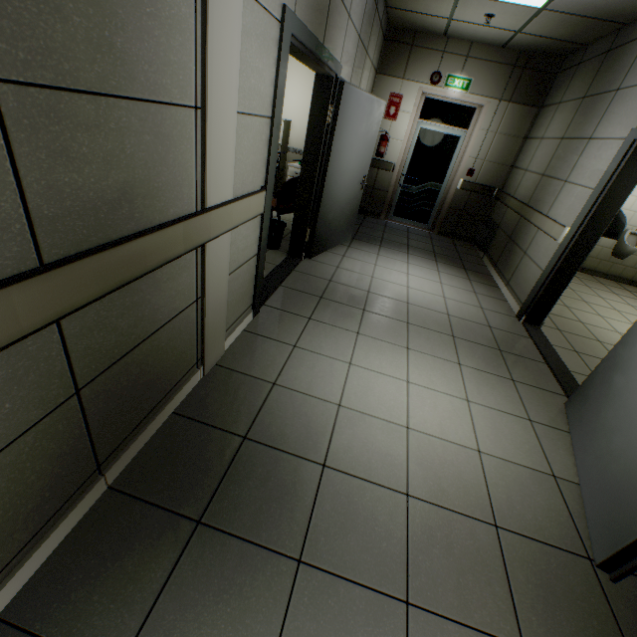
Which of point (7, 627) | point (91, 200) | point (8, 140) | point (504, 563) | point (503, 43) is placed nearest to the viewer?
point (8, 140)

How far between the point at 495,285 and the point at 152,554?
5392 mm

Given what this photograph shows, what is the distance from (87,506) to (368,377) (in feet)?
6.25

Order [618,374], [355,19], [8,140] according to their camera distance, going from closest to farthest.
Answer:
[8,140] < [618,374] < [355,19]

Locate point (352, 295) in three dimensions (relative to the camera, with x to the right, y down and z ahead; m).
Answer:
(0.41, -0.28, 3.82)

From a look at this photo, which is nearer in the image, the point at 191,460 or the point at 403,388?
the point at 191,460

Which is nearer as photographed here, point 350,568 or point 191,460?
point 350,568

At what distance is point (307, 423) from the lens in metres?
2.10

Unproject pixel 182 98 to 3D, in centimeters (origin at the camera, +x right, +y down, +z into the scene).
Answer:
(-55, -90, 129)

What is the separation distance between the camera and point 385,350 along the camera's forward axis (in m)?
2.98

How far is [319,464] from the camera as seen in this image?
73.7 inches

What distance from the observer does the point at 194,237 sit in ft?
5.19

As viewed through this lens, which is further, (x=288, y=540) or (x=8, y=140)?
(x=288, y=540)

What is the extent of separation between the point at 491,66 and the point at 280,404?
701 centimetres

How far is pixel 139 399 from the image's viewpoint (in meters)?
1.63

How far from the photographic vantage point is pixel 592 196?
133 inches

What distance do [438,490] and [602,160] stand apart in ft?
13.0

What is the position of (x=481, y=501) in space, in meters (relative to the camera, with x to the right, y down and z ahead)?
(0.96, 1.08, 1.88)

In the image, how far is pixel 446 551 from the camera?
161cm

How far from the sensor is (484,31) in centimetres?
495

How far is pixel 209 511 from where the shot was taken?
1.55m

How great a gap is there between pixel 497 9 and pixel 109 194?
18.3 feet

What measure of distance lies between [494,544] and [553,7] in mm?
5572
